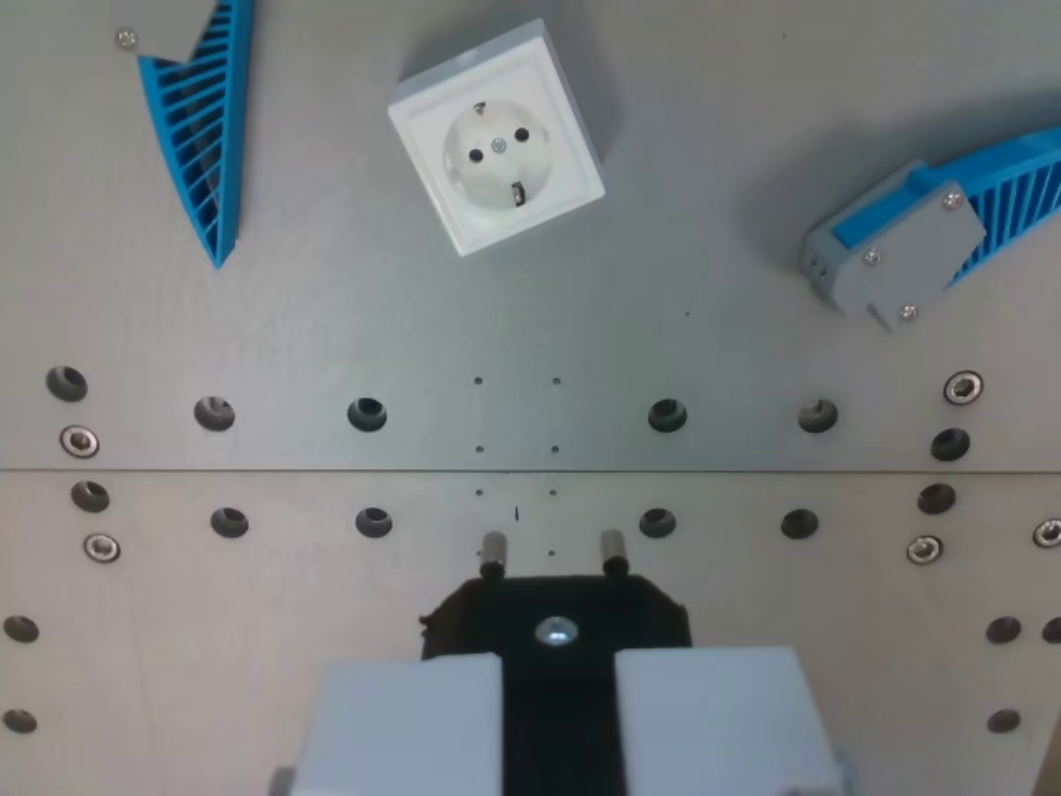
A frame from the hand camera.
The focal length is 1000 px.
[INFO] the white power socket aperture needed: 6.2 cm
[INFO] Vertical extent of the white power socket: 5.2 cm
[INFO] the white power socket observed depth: 37.7 cm
